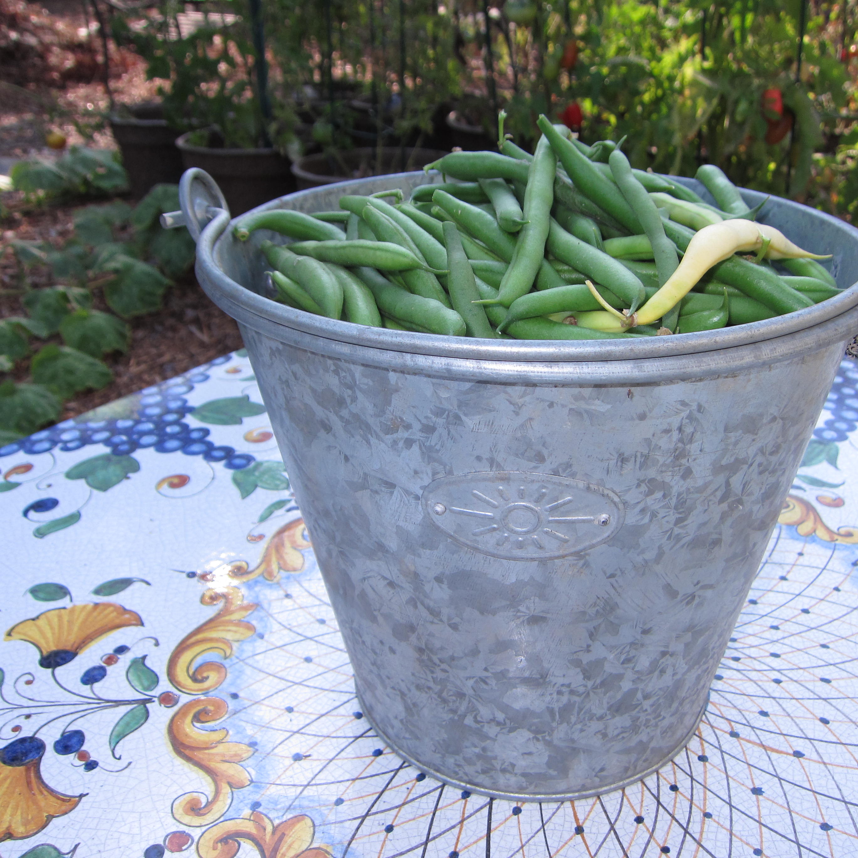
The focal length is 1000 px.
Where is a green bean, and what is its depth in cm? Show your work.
Pixel: (532, 227)
Edges: (508, 305), (547, 140)
Span in pixels = sqrt((547 - 508)^2 + (305 - 140)^2) = 170 px
Actual span ≈ 8.0 cm
Distance from the camera = focal length * actual span / span in pixels = 1000 * 8.0 / 170 = 47.1 cm
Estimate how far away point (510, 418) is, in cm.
40.0
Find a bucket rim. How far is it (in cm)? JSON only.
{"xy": [527, 349], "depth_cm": 37.2}
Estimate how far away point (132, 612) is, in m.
0.637
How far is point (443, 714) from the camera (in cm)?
51.7
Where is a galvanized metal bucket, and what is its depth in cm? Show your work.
Pixel: (543, 502)
Edges: (309, 525), (795, 468)
Span in pixels = sqrt((795 - 309)^2 + (525 - 468)^2) = 489 px
Actual span ≈ 21.8 cm
Distance from the camera = focal length * actual span / span in pixels = 1000 * 21.8 / 489 = 44.6 cm
